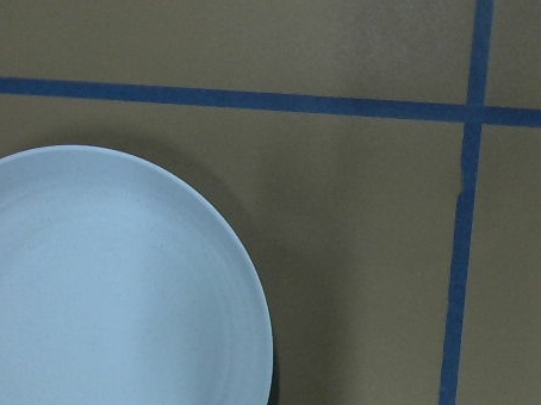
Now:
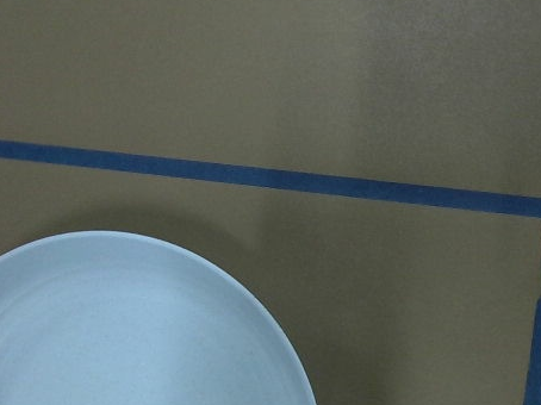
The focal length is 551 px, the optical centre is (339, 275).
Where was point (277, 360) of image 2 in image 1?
[228, 256]
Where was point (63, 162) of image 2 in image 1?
[27, 93]
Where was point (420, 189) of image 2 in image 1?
[350, 102]
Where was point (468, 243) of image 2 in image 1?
[396, 148]
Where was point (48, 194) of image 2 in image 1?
[14, 123]
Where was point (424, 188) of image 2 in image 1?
[355, 101]
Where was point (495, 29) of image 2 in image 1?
out of view
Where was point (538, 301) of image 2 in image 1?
[458, 197]
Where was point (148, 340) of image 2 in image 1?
[113, 249]
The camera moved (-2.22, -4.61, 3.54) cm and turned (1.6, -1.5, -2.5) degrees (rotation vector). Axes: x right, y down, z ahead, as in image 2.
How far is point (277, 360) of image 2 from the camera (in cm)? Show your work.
In image 1: (228, 256)
Lens distortion: small
Corrected for the turn = (228, 256) rotated by (-1.6, 1.5, 2.5) degrees = (244, 267)
Parallax in y = 267 − 360 = -93 px
Pixels from centre = 267 − 275 = -8 px
Depth = (focal length × move down − pixels from centre × move ahead) ÷ parallax = (551 × (-4.61) − (-8) × 3.54) ÷ (-93) = (-2540.11 − (-28.32)) ÷ (-93) = -2511.79 ÷ (-93) = 27.0 cm
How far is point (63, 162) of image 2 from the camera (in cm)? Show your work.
In image 1: (27, 93)
Lens distortion: small
Corrected for the turn = (27, 93) rotated by (-1.6, 1.5, 2.5) degrees = (56, 100)
Parallax in y = 100 − 162 = -62 px
Pixels from centre = 100 − 275 = -175 px
Depth = (focal length × move down − pixels from centre × move ahead) ÷ parallax = (551 × (-4.61) − (-175) × 3.54) ÷ (-62) = (-2540.11 − (-619.5)) ÷ (-62) = -1920.61 ÷ (-62) = 31.0 cm
